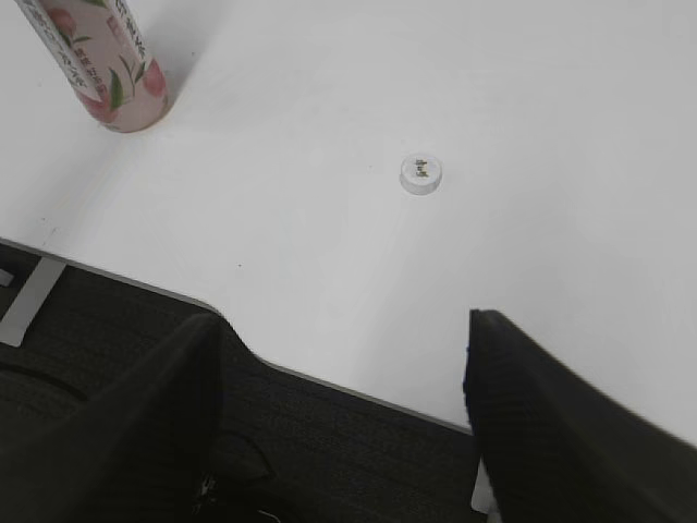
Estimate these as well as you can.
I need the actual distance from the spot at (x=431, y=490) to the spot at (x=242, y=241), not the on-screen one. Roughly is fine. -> about 81 cm
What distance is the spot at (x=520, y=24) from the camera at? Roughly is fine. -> about 46 cm
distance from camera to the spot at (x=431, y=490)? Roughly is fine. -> about 100 cm
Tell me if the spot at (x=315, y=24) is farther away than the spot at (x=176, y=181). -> yes
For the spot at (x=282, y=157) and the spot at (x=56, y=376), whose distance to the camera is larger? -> the spot at (x=56, y=376)
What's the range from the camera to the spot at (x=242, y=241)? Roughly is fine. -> about 38 cm
